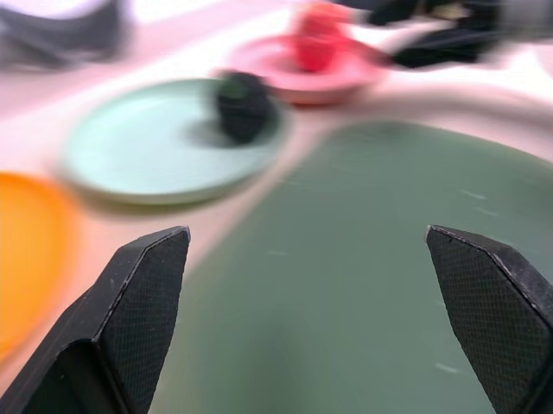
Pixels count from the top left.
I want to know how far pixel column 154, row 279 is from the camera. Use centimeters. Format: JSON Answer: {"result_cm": 7.7}
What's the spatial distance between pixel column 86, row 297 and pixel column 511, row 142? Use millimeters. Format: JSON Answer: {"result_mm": 336}
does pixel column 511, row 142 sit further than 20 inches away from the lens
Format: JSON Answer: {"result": false}
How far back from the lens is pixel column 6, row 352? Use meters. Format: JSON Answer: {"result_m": 0.173}
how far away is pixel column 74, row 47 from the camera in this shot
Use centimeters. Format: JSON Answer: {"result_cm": 49.1}
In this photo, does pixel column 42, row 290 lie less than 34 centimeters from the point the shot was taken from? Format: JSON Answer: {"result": true}
